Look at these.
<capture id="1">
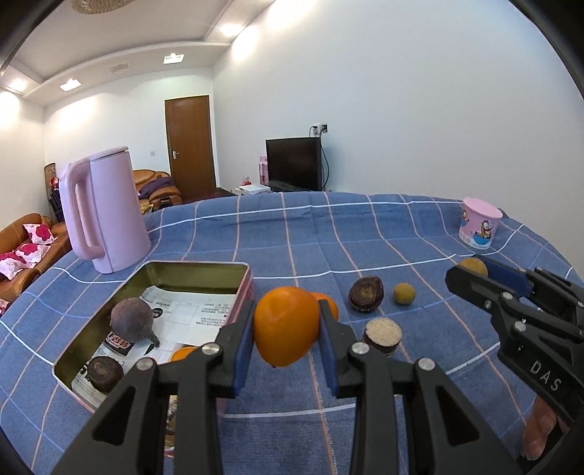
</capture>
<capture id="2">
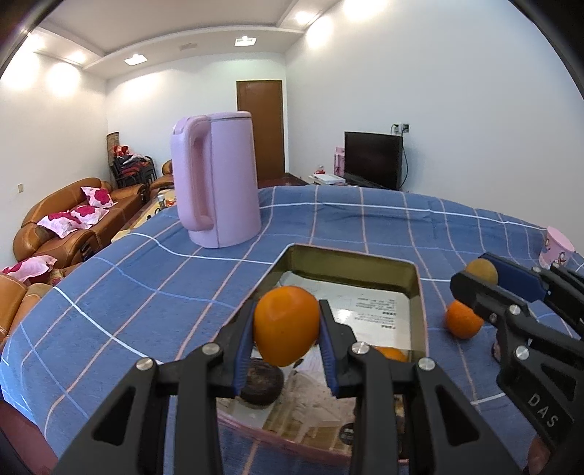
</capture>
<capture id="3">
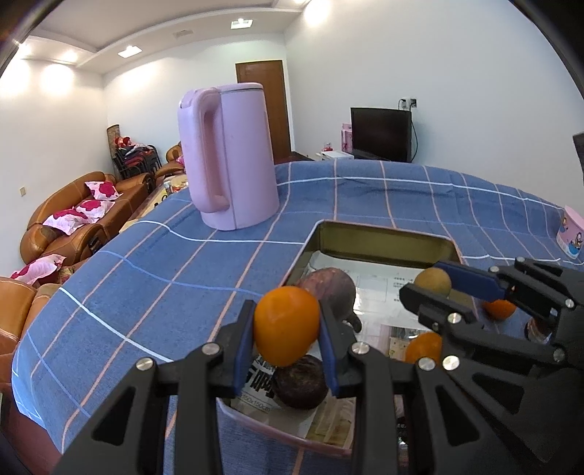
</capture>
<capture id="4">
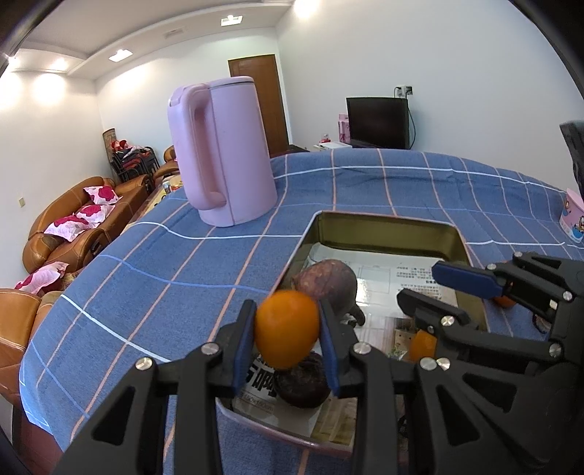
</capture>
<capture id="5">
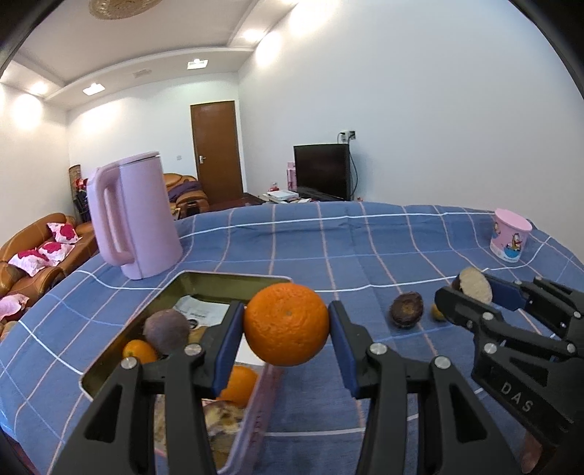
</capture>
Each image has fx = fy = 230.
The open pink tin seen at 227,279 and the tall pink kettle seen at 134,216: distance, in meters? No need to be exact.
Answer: The vector from the open pink tin seen at 227,279 to the tall pink kettle seen at 134,216 has a length of 0.21m.
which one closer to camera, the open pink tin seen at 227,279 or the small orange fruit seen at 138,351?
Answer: Looking at the open pink tin seen at 227,279 and the small orange fruit seen at 138,351, the camera sits closer to the small orange fruit.
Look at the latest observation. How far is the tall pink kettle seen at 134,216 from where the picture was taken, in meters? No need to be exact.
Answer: Seen from the camera, the tall pink kettle seen at 134,216 lies at a depth of 0.30m.
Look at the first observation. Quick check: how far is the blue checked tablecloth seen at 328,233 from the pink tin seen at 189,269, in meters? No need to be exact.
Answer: Taking depth into account, the blue checked tablecloth seen at 328,233 and the pink tin seen at 189,269 are 0.25m apart.
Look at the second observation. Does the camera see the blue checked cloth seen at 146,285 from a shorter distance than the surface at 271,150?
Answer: yes
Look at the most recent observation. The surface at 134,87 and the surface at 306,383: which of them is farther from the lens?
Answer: Depth comparison of the surface at 134,87 and the surface at 306,383: the farther is the surface at 134,87.
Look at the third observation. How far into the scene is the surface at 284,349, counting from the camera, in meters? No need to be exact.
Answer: The surface at 284,349 lies at roughly 0.09m from the camera.
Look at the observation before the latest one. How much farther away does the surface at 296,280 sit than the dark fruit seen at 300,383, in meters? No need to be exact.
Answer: The surface at 296,280 sits deeper in the scene than the dark fruit seen at 300,383, by 0.05m.
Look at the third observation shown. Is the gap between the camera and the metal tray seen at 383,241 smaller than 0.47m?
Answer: yes
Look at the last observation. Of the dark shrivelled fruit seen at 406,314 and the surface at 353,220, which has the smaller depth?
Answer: Of the surface at 353,220 and the dark shrivelled fruit seen at 406,314, the one nearer the lens is the dark shrivelled fruit seen at 406,314.
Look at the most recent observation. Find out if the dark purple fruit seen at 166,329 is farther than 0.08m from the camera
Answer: yes
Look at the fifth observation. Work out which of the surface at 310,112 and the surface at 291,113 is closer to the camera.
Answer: Measured from the camera, the closer of the surface at 310,112 and the surface at 291,113 is the surface at 310,112.
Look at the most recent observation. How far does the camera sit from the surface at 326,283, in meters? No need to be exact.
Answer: The z-distance from the camera to the surface at 326,283 is 0.30m.
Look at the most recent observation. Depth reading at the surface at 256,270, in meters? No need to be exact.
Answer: From where the picture was taken, the surface at 256,270 is about 0.35m away.
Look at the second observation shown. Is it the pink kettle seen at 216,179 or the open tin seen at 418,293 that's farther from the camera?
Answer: When the pink kettle seen at 216,179 and the open tin seen at 418,293 are compared by camera distance, the farther is the pink kettle.
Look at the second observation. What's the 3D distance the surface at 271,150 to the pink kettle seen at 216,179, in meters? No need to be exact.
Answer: The pink kettle seen at 216,179 lies at a distance from the surface at 271,150 of about 4.16m.
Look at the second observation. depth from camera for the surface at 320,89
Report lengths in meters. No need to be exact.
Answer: The z-distance from the camera to the surface at 320,89 is 2.41m.
